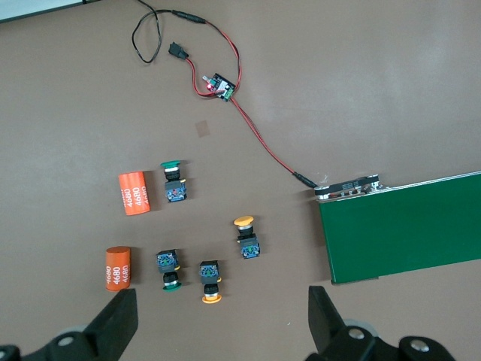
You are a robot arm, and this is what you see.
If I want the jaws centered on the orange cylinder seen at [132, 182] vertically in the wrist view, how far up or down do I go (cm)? I'd say 3.0 cm up.
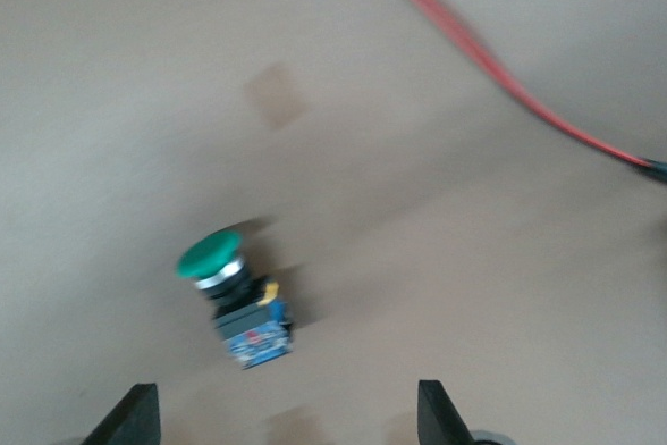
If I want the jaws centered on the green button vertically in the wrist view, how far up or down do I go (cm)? I'd say 4.1 cm up.
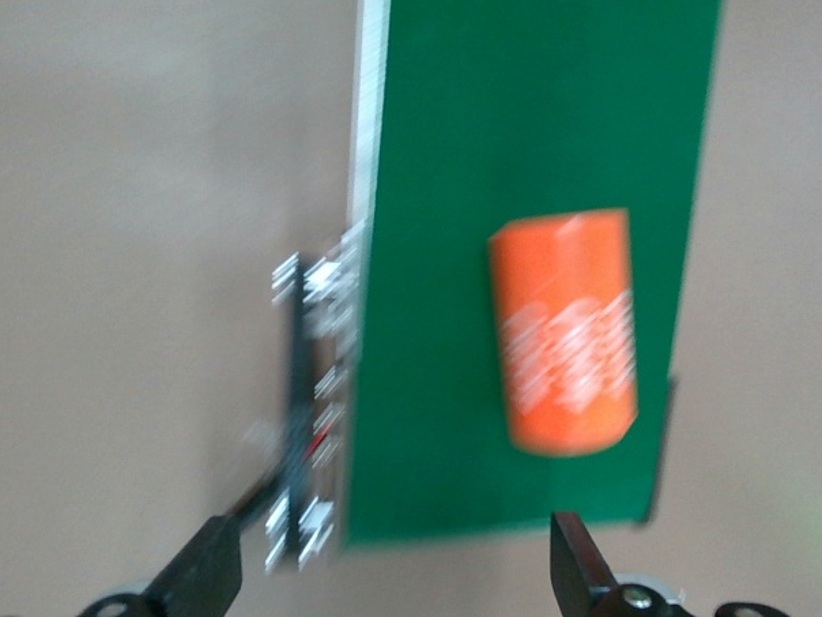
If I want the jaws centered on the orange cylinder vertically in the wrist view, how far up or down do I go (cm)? I'd say 8.1 cm up.
